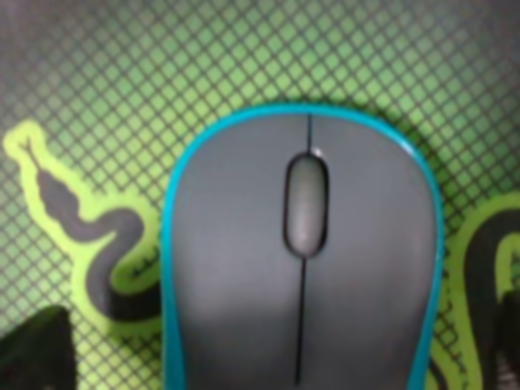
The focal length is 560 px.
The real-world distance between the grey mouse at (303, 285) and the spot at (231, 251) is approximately 1.5 cm.
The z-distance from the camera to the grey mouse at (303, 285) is 10.6 cm.
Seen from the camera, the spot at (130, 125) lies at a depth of 13.1 cm.
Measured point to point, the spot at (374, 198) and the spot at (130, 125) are 5.9 cm apart.
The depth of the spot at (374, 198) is 11.0 cm.
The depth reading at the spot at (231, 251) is 10.7 cm.
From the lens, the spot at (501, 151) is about 13.1 cm away.
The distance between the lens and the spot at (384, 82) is 12.8 cm.
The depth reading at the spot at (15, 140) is 13.2 cm.
